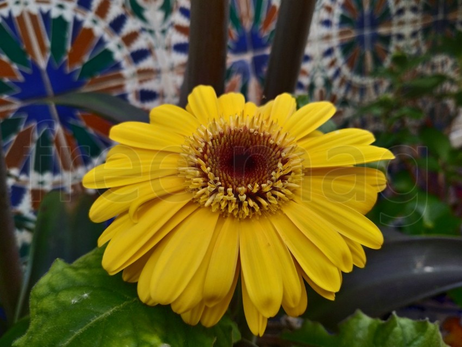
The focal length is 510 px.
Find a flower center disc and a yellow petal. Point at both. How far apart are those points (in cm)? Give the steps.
Flower center disc: pixel (241, 166), depth ≈ 17.0 cm
Yellow petal: pixel (261, 268), depth ≈ 14.1 cm
Offset across the image ≈ 2.9 cm
Depth offset = 17.0 - 14.1 = 2.9 cm
Distance = sqrt(offset across the image^2 + depth offset^2) = sqrt(2.9^2 + 2.9^2) = 4.1 cm
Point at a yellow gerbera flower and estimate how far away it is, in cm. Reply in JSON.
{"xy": [235, 205], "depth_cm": 15.4}
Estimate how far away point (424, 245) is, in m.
0.204
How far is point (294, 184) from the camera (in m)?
0.162
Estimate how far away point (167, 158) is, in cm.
16.4
